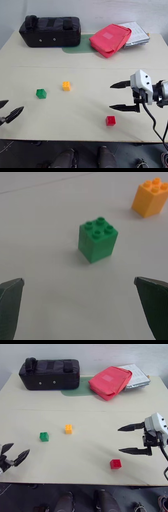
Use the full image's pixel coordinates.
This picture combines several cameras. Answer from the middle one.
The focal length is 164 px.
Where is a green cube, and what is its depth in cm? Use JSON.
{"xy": [98, 238], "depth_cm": 16.6}
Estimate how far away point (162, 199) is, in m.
0.22
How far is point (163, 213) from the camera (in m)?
0.23
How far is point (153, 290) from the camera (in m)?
0.08
